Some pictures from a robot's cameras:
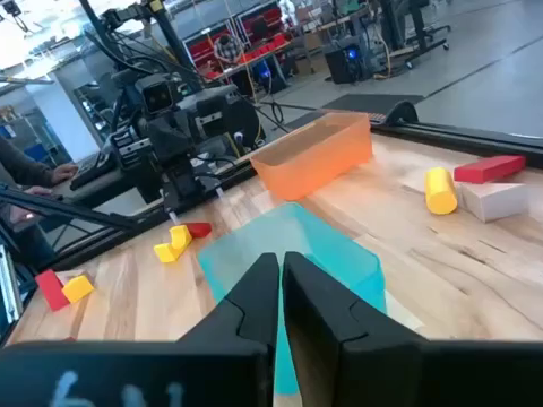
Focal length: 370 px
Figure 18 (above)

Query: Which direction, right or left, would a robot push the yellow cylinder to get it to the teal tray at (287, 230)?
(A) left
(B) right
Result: (A)
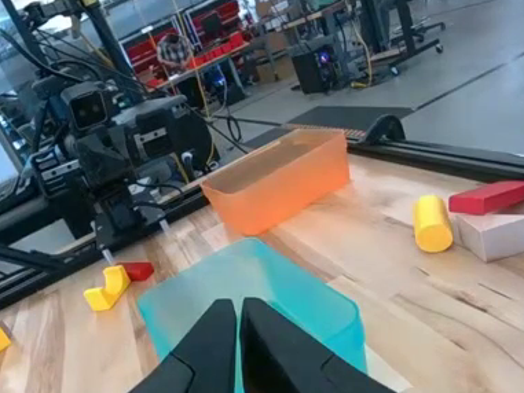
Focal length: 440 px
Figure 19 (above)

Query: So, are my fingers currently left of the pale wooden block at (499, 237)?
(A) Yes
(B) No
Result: (A)
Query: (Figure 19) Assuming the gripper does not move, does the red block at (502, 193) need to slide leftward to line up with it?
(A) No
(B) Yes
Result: (B)
